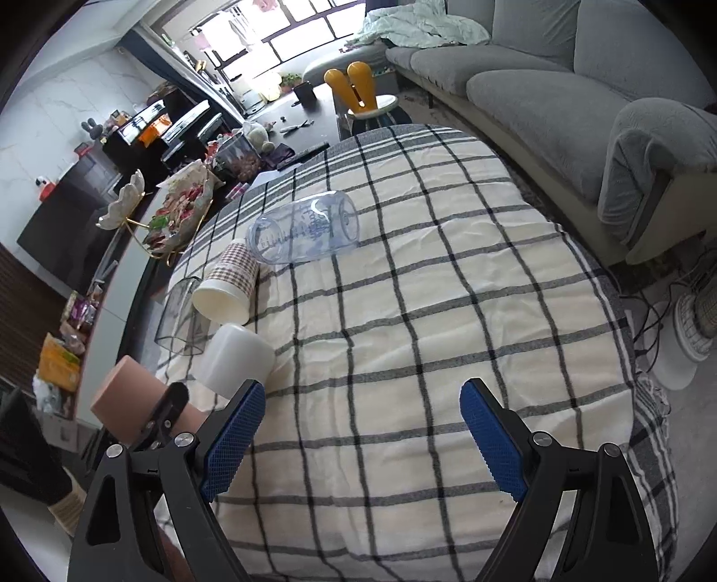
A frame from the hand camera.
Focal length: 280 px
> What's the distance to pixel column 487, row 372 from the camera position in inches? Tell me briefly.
About 7.6 in from the camera.
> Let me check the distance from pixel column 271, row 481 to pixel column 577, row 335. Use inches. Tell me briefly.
That's roughly 11.5 in.
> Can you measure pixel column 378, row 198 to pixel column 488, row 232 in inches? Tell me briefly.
Roughly 5.8 in in a straight line.
